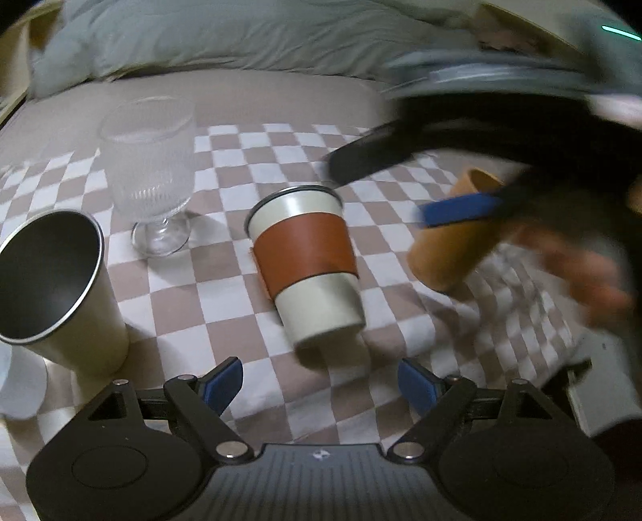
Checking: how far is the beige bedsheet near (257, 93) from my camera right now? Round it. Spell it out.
Sixty-one centimetres
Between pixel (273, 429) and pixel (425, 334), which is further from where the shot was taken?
Pixel (425, 334)
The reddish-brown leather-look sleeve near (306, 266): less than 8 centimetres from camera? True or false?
False
